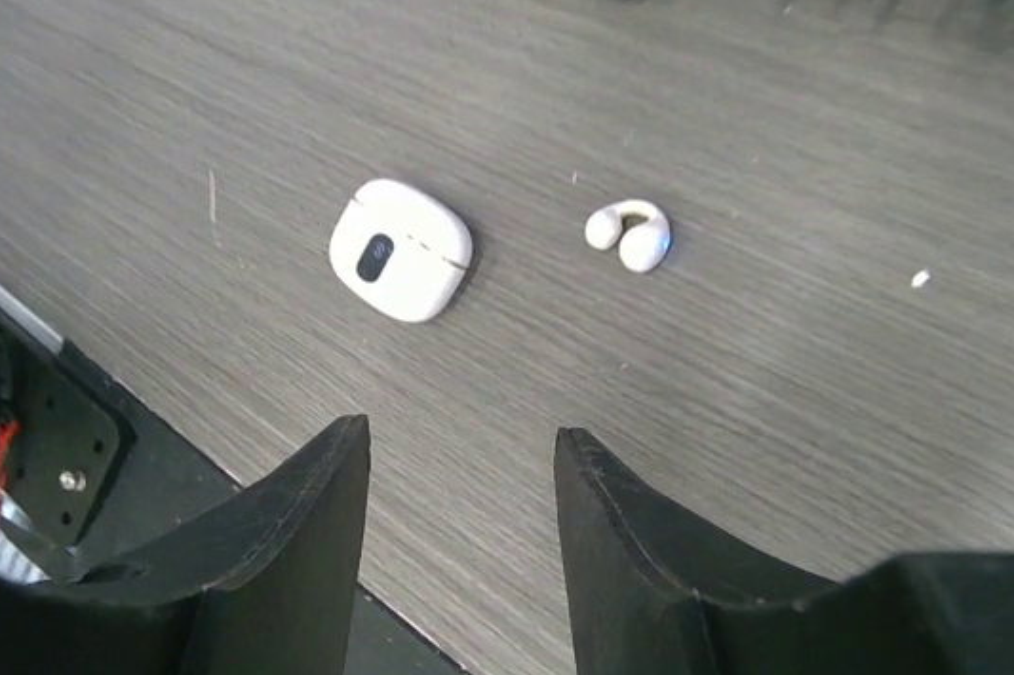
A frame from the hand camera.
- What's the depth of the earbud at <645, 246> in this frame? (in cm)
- 23.9 centimetres
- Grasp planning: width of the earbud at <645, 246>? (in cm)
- 2.7 centimetres
